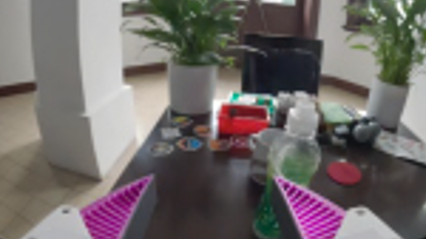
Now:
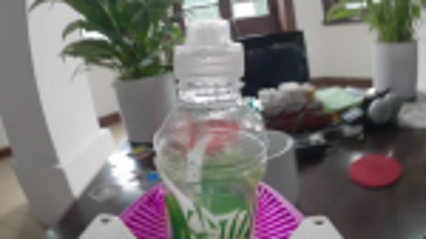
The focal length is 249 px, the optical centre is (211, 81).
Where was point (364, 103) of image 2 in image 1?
[352, 124]
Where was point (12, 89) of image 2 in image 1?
[51, 38]
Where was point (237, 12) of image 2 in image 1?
out of view
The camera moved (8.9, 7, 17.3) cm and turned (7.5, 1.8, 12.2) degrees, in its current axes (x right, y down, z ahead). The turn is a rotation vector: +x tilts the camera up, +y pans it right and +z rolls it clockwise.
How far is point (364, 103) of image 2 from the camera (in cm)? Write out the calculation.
In image 1: (352, 124)
Lens distortion: too large to triangulate
Depth by eye ≈ 46.2 cm
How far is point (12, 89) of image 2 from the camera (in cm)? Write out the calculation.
In image 1: (51, 38)
Lens distortion: too large to triangulate
Depth by eye ≈ 98.8 cm
